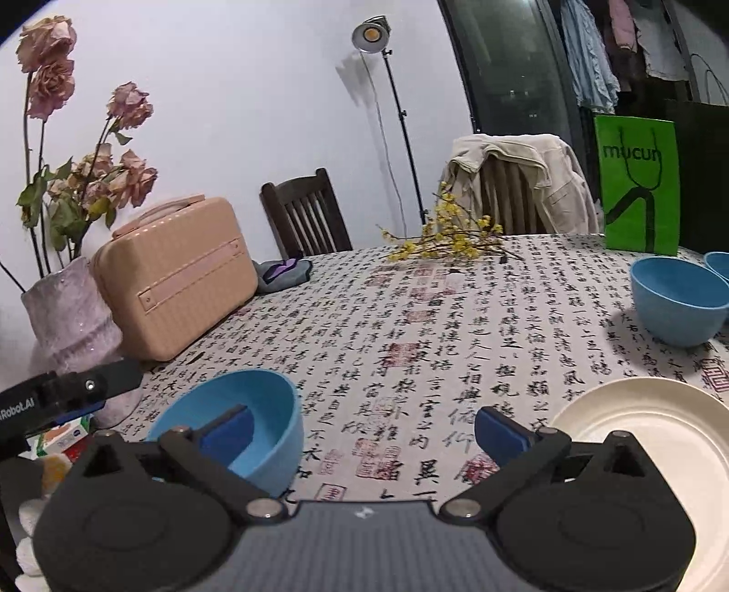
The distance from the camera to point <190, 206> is 21.8 inches.
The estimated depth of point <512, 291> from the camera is 19.3 inches.
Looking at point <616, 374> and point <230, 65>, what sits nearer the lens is point <616, 374>.
